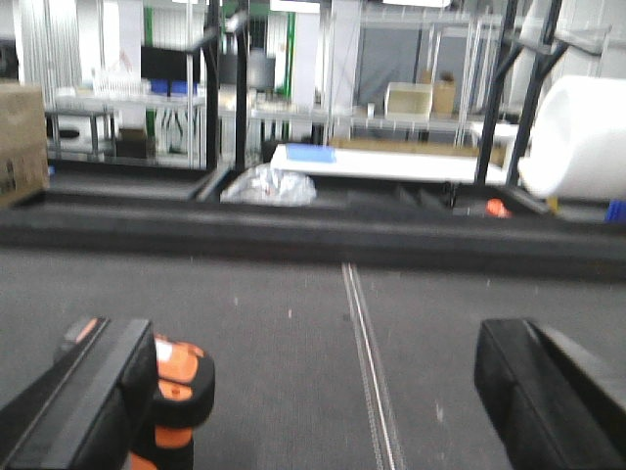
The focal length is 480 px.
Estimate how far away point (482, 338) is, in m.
0.11
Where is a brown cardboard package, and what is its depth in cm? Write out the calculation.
Position in the image: (22, 119)
Edge pixels: (24, 86), (24, 198)
Size in the image = 198 − 86 = 112 px
Real size ≈ 24.9 cm
Distance from the camera = focal length × real size ÷ size in the image = 480 × 24.9 ÷ 112 = 106.7 cm
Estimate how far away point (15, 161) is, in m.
1.07
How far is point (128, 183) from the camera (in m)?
1.85
